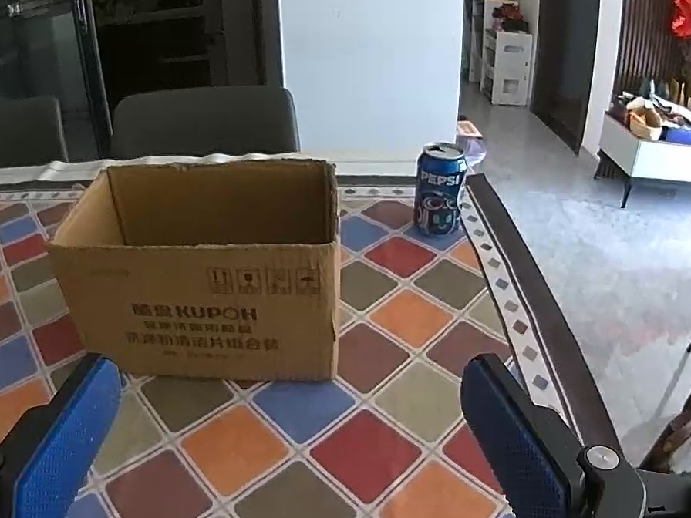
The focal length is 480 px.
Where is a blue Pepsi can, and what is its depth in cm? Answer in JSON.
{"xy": [439, 166], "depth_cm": 54.6}
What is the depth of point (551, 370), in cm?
38.7
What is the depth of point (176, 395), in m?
0.397
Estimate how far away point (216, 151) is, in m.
0.885
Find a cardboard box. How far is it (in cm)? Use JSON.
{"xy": [187, 270], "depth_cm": 34.1}
